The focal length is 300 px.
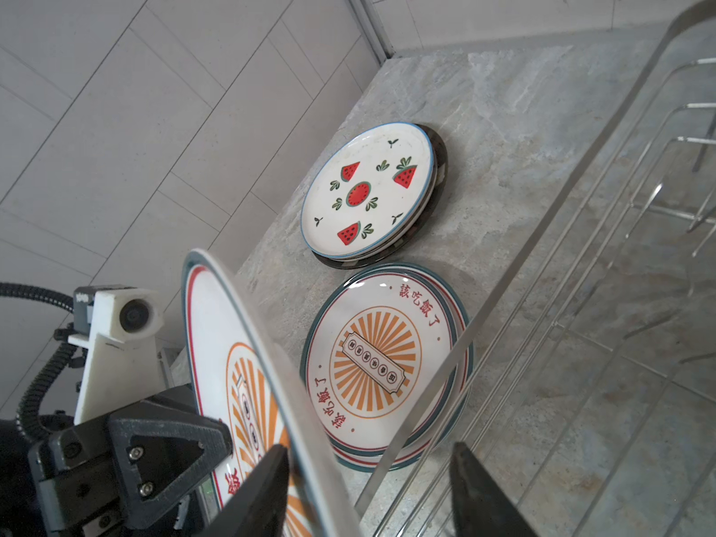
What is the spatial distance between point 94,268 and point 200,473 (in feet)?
1.627

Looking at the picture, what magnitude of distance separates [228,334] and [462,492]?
10.3cm

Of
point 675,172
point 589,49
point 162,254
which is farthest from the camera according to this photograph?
point 162,254

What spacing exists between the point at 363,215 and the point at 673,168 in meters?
0.299

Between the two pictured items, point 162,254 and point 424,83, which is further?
point 162,254

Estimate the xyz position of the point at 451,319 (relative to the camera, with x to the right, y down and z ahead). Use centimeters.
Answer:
(8.6, 4.5, 27.4)

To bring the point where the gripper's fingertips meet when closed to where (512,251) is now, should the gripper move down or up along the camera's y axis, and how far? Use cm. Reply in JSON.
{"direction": "up", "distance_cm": 7.1}

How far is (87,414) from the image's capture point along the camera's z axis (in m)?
0.181

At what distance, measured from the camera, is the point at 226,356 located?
13.9cm

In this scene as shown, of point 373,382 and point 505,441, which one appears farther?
point 373,382

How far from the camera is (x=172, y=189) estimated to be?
0.535 meters

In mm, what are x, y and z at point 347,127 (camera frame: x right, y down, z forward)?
(-22, -249, 593)

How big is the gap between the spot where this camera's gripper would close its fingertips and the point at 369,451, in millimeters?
203

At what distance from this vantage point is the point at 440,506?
23.9cm

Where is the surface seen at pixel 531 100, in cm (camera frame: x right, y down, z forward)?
(21.0, -18.8, 37.5)

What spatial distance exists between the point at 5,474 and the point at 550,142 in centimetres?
52.7

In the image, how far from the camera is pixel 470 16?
0.489m

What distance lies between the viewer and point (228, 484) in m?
0.168

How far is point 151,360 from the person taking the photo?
0.215 metres

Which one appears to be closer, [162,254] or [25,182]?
[25,182]

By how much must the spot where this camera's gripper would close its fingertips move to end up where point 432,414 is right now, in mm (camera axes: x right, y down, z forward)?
(63, 59, 155)

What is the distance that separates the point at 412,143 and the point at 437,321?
237mm

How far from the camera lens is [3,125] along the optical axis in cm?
40.6

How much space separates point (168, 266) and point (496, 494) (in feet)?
2.082

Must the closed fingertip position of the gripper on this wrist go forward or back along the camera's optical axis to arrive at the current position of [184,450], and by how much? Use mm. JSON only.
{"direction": "forward", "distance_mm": 98}

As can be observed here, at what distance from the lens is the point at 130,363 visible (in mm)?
203

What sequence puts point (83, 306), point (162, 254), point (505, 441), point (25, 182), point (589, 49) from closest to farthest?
point (83, 306), point (505, 441), point (589, 49), point (25, 182), point (162, 254)
